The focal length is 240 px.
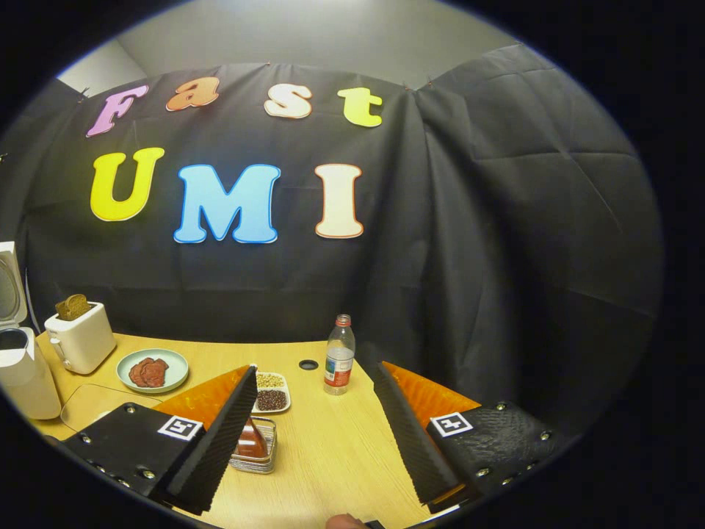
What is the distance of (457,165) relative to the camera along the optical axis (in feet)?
2.29

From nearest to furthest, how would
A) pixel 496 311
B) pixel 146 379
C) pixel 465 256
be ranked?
1. pixel 146 379
2. pixel 496 311
3. pixel 465 256

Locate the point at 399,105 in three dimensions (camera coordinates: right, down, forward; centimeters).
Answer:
(25.8, -82.9, 84.4)

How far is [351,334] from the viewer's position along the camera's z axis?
45.9 cm

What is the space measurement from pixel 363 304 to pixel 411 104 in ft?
3.44

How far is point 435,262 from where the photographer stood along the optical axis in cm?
72.8

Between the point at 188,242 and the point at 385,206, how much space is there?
698 millimetres

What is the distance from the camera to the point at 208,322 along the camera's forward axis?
0.65 meters

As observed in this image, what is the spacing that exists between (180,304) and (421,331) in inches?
32.81

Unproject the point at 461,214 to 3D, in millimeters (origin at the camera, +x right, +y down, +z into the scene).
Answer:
(349, -177, 673)

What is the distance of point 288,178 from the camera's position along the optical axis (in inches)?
28.32

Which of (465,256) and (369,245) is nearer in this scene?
(465,256)

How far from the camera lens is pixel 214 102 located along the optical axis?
57.7 centimetres

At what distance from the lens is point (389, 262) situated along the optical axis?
83.0 centimetres

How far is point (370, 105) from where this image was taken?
820mm

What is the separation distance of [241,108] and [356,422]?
1.14 meters

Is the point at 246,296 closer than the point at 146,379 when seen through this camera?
No

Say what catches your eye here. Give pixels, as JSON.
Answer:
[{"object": "wooden table", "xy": [319, 455]}, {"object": "toaster", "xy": [78, 339]}, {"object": "clear container", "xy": [338, 357]}, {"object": "rice cooker", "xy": [14, 353]}]
